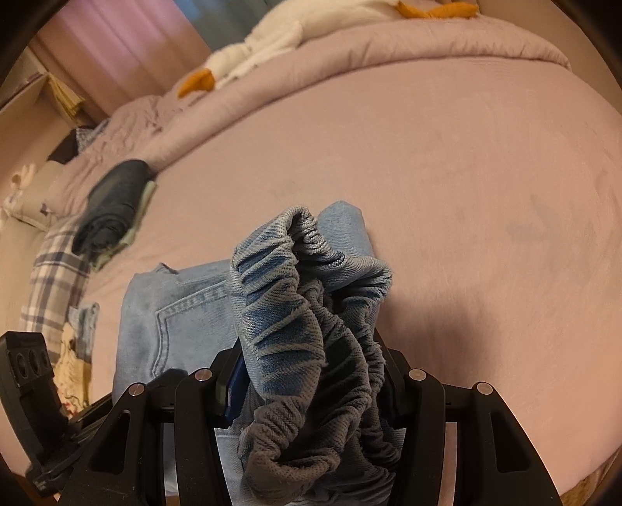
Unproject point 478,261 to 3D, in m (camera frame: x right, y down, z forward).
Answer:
(0.113, -0.004, 0.131)

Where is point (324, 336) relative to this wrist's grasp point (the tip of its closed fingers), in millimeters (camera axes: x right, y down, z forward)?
(5, -11, -43)

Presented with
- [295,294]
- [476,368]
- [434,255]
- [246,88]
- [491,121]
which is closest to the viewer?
[295,294]

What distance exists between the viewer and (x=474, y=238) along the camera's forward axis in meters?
0.14

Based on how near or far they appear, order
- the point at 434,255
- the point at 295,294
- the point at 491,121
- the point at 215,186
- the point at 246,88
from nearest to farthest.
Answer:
the point at 295,294, the point at 434,255, the point at 491,121, the point at 215,186, the point at 246,88

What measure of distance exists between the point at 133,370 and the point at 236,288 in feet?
0.53

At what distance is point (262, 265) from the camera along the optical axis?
79mm

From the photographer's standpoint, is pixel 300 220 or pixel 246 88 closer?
pixel 300 220

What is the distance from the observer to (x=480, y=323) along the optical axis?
0.376 ft

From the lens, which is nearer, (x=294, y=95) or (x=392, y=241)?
(x=392, y=241)

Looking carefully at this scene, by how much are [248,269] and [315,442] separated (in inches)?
2.59

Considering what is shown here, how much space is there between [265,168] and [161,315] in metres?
0.20

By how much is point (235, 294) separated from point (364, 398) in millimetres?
60

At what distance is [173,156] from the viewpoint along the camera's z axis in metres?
0.44

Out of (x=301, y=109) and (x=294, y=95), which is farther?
(x=294, y=95)

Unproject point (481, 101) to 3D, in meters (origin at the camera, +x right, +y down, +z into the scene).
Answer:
(0.218, -0.209, 0.188)

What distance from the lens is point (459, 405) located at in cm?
6.2

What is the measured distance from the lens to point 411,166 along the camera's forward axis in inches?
7.42

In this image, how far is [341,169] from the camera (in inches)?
8.68

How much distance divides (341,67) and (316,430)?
1.643 ft

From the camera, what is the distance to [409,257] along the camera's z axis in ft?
0.51

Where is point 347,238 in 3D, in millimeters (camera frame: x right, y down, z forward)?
(22, -17, 135)

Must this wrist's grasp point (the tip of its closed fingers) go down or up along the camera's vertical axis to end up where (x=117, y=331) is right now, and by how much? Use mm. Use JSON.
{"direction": "down", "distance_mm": 57}

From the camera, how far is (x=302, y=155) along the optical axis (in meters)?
0.26

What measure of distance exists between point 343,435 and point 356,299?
0.191 feet

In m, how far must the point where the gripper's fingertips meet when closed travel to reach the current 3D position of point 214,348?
0.07

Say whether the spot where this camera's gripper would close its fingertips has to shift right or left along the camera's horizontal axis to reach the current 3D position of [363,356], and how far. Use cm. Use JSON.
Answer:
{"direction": "right", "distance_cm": 1.9}
